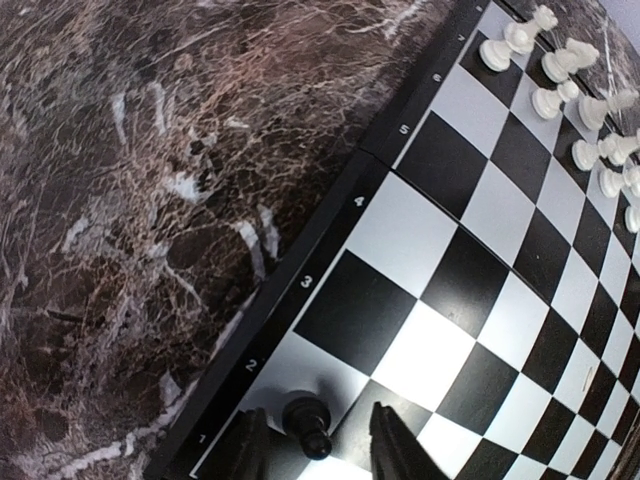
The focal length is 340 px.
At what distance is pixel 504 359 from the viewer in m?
0.12

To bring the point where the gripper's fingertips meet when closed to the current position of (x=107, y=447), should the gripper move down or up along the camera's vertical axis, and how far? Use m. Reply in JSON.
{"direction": "down", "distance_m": 0.028}

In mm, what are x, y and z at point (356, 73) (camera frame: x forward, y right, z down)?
(134, 19, -72)

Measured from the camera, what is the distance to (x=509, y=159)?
5.00 inches

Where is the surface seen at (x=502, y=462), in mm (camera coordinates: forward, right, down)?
(117, 87, 100)

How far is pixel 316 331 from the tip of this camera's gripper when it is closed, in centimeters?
2.9

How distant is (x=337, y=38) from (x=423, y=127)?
58 mm

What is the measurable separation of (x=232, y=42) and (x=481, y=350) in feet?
0.52

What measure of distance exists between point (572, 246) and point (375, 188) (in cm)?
10.6

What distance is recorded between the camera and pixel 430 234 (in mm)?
117

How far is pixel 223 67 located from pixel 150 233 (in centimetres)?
7.1

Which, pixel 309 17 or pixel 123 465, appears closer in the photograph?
pixel 123 465

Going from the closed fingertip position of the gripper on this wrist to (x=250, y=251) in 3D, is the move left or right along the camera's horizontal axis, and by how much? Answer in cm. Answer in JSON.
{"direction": "left", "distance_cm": 2.4}

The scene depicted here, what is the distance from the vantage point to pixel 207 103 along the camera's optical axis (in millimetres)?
121

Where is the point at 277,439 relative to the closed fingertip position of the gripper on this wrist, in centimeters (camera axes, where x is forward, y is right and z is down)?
(0.9, -1.4, 1.2)

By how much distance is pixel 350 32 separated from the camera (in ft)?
0.44

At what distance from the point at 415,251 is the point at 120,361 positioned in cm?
11.4

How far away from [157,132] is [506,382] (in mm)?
171

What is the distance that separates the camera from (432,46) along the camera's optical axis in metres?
0.13

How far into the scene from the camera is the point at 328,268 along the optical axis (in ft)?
0.36

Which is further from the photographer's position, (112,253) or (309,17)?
(309,17)

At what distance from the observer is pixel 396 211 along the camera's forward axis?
0.12 meters

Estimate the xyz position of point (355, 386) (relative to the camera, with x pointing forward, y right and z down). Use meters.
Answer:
(0.107, 0.015, 0.048)

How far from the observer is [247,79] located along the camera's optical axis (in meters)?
0.12
